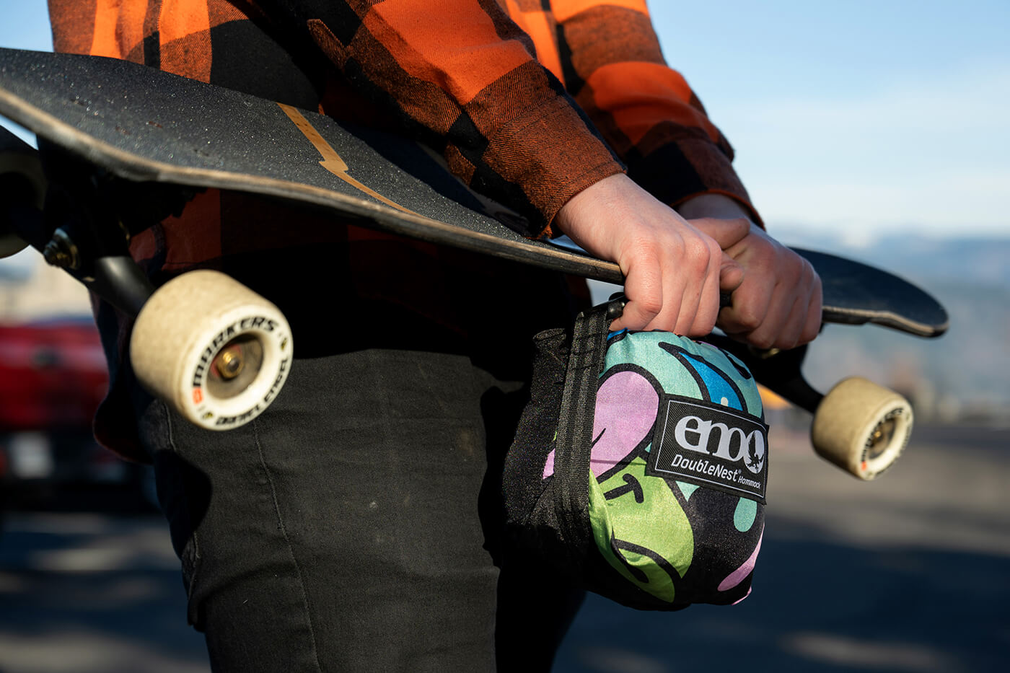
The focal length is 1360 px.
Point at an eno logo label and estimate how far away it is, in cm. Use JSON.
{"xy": [710, 446], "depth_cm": 65.5}
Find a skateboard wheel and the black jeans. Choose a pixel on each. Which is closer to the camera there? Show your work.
Skateboard wheel: pixel (211, 350), depth ≈ 57.9 cm
Black jeans: pixel (360, 524), depth ≈ 65.7 cm
Depths: 57.9 < 65.7
Closer to the camera: skateboard wheel
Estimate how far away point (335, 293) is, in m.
0.69
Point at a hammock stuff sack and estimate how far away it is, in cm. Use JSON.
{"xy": [639, 464], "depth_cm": 64.3}
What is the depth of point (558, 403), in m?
0.67
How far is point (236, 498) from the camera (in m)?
0.67
